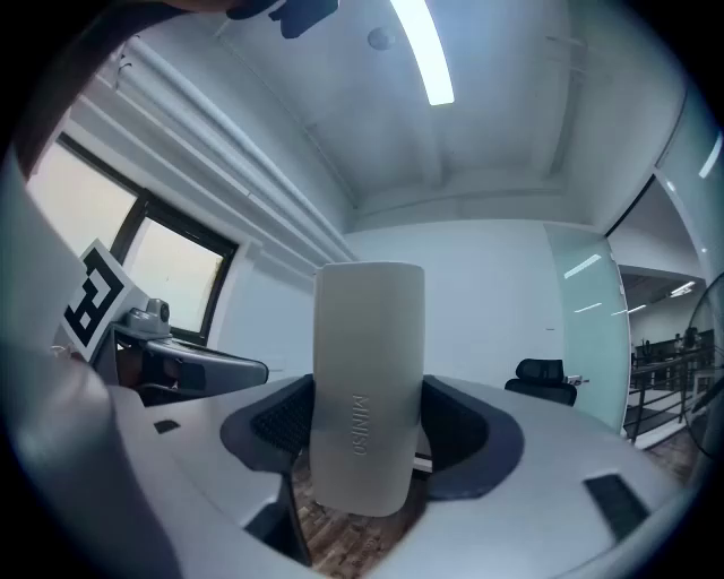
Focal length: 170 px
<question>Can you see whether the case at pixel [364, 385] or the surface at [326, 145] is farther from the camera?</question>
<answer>The surface at [326, 145], by depth.</answer>
